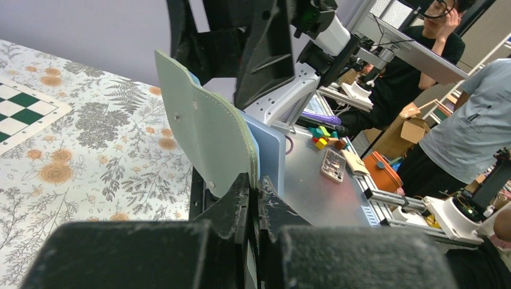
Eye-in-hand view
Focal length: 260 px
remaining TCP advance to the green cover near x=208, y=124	0.028 metres
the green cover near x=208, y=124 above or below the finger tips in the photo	above
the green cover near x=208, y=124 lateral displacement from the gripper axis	left: 0.027 metres
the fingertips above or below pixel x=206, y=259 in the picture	above
